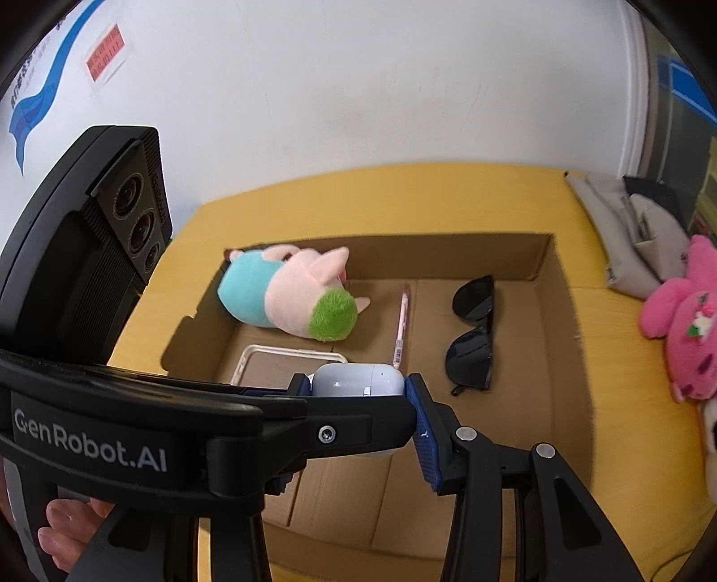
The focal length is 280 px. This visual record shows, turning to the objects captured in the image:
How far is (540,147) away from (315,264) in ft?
2.10

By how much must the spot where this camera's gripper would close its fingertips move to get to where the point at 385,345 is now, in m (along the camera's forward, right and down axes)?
(0.193, 0.034, 0.010)

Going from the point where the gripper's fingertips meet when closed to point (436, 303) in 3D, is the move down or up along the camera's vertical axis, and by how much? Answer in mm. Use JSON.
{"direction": "up", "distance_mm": 39}

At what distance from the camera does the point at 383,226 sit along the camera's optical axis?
48.1 cm

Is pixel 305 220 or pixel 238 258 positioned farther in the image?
pixel 305 220

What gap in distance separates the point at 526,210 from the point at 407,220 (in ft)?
0.78

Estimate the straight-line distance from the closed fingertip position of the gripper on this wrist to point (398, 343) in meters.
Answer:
0.19

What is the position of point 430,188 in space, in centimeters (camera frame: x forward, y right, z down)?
(53.3, 15.8, -24.9)

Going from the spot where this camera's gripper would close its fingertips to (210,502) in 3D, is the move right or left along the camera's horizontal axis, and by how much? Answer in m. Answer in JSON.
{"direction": "left", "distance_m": 0.032}

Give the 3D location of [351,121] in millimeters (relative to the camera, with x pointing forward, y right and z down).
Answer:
(558, -12, -441)

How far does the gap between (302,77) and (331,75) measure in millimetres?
68

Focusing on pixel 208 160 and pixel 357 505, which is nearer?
pixel 357 505

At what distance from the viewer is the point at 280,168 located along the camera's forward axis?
0.68 m

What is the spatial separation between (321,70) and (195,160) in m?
0.47

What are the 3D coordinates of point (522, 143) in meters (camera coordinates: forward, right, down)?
(0.498, 0.408, -0.398)

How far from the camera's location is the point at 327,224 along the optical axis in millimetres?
526

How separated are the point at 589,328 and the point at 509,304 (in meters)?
0.13

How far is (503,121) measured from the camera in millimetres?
472

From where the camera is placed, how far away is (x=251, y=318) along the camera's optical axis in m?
0.33

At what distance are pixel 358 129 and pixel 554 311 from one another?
58.0cm

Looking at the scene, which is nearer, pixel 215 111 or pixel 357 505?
pixel 357 505

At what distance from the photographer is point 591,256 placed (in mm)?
330

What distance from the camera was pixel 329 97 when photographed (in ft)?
1.67

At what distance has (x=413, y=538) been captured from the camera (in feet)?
0.62

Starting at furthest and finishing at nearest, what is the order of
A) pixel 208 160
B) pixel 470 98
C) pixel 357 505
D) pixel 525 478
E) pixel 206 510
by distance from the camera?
pixel 208 160
pixel 470 98
pixel 357 505
pixel 525 478
pixel 206 510

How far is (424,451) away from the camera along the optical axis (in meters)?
0.08

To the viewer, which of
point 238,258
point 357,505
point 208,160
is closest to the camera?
point 357,505
